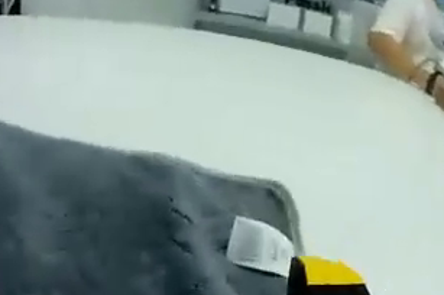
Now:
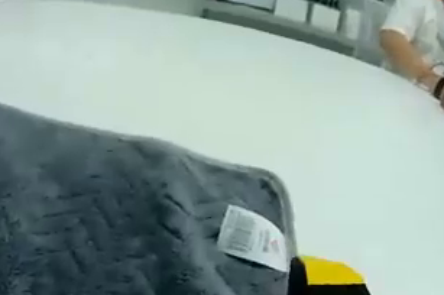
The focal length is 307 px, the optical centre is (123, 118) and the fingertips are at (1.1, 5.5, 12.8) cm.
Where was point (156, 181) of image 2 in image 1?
[163, 196]
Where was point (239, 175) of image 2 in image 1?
[245, 186]
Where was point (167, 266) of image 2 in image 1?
[177, 279]
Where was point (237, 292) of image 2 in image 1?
out of view
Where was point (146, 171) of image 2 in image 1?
[152, 186]
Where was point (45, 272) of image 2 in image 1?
[56, 289]
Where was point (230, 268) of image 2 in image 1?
[240, 278]
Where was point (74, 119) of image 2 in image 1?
[76, 136]
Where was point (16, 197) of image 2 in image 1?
[22, 215]
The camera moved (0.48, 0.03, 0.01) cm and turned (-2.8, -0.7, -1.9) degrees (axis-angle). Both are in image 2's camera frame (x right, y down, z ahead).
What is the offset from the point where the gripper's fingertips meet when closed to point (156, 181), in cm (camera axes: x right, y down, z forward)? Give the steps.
In image 1: (163, 196)
Lens distortion: small
Corrected for the turn = (163, 196) rotated by (2.8, 0.7, 1.9) degrees = (164, 182)
Shift in x = 164 - 156 = 8 px, too small to triangulate
Depth ~ 22.2 cm
Right of the camera ~ 2.5 cm
Down from the camera ~ 4.7 cm
From the fingertips = (right, down, depth) - fingertips = (2.5, 4.7, 22.2) - (1.1, 5.5, 12.8) = (1.4, -0.8, 9.4) cm
Between the fingers? no
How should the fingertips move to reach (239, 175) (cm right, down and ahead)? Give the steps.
In image 1: (245, 186)
Lens distortion: too large to triangulate
Depth ~ 23.1 cm
Right of the camera ~ 9.3 cm
Down from the camera ~ 4.6 cm
From the fingertips = (right, down, depth) - fingertips = (9.3, 4.6, 23.1) - (1.1, 5.5, 12.8) = (8.2, -0.9, 10.3) cm
Between the fingers? no
